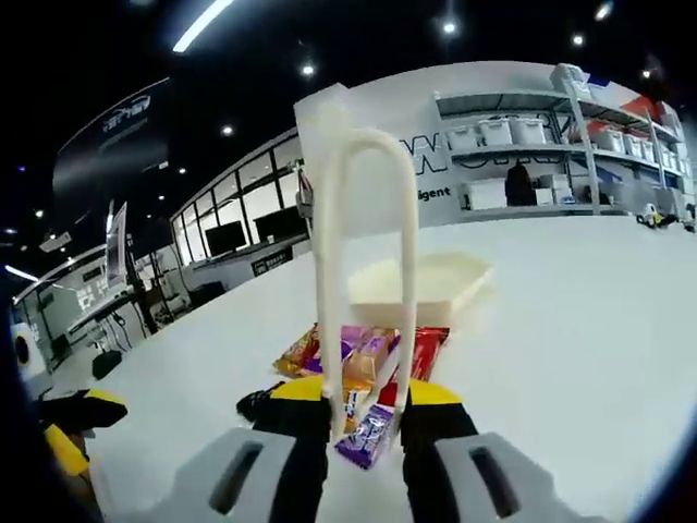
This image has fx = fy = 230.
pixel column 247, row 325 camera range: 34.0 cm
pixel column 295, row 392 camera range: 8.3 cm
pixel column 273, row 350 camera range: 25.2 cm
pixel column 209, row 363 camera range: 23.7 cm
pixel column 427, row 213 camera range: 243.8 cm
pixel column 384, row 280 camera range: 36.8 cm
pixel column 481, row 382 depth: 14.0 cm
